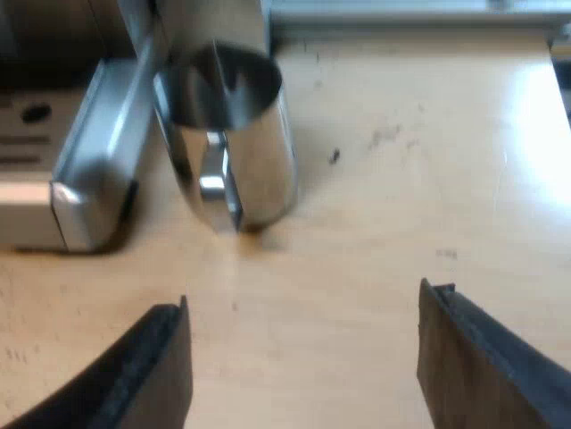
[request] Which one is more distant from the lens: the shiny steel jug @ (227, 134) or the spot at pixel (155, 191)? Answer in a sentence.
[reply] For the shiny steel jug @ (227, 134) versus the spot at pixel (155, 191), the deeper object is the spot at pixel (155, 191).
